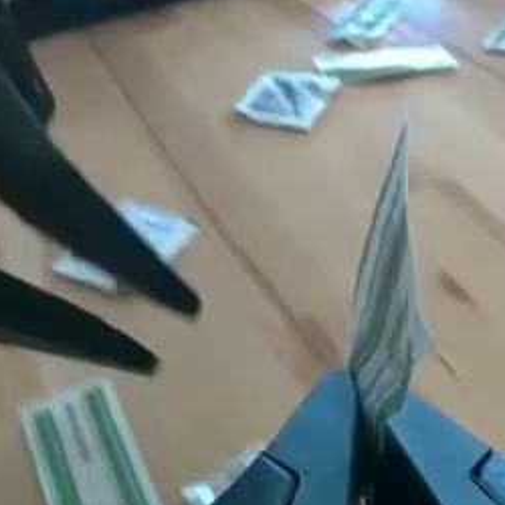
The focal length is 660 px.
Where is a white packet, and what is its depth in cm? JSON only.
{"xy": [285, 95], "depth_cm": 40.6}
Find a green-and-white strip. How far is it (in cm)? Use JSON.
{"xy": [93, 475], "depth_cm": 23.2}
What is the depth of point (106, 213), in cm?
12.5
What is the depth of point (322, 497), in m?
0.065
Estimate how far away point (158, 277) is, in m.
0.125
